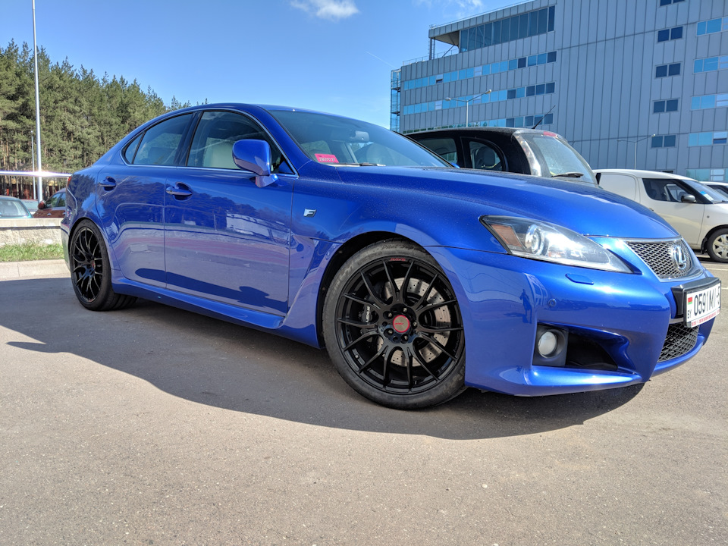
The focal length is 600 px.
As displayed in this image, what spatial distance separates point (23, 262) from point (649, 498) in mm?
7195

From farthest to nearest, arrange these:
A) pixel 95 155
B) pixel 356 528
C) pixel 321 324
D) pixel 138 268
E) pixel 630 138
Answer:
pixel 95 155
pixel 630 138
pixel 138 268
pixel 321 324
pixel 356 528

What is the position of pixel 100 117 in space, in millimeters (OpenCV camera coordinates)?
(-26288, -15470, 59500)

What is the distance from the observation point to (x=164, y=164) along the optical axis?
13.2 ft

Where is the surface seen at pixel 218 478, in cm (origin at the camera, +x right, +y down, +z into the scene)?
(-49, 69, 200)

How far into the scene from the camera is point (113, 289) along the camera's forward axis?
4.44 meters

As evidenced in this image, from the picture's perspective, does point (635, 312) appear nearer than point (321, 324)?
Yes

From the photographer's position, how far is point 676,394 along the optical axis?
9.81ft

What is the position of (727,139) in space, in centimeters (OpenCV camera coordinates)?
(2286, -837, 3750)

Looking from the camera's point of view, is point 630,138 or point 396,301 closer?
point 396,301

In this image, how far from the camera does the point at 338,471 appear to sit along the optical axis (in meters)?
2.08

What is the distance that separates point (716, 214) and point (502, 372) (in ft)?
35.3

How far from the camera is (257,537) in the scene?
1665 mm

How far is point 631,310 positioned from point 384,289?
1.04 m

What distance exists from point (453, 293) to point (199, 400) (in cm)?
128

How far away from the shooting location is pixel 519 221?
2.39 metres

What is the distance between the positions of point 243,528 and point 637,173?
1191cm

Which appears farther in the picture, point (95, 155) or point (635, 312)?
point (95, 155)

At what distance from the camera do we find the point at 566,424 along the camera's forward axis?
257 centimetres

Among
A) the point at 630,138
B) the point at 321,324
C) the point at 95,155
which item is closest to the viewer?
the point at 321,324

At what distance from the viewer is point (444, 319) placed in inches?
101

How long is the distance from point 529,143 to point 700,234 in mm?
6915

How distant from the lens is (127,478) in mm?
1986
